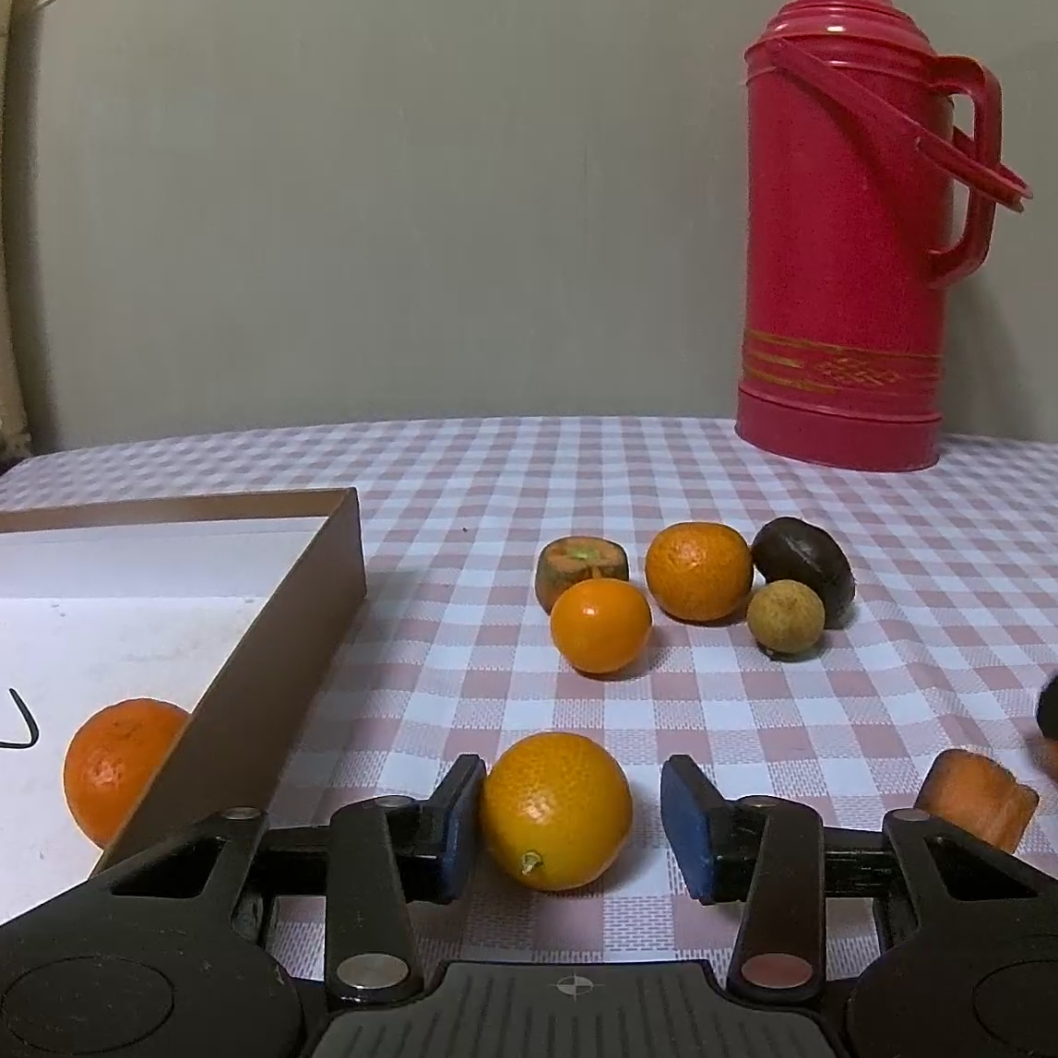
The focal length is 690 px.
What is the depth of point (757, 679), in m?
0.213
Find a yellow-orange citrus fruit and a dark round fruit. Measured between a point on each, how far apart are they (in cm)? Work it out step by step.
Yellow-orange citrus fruit: at (557, 799), depth ≈ 13.0 cm
Dark round fruit: at (788, 549), depth ≈ 22.8 cm
Offset in the image plane ≈ 9.5 cm
Depth offset = 22.8 − 13.0 = 9.8 cm
Total distance = √(offset in the image plane² + depth offset²) = √(9.5² + 9.8²) = 13.6 cm
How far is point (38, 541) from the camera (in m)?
0.243
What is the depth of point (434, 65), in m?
0.415
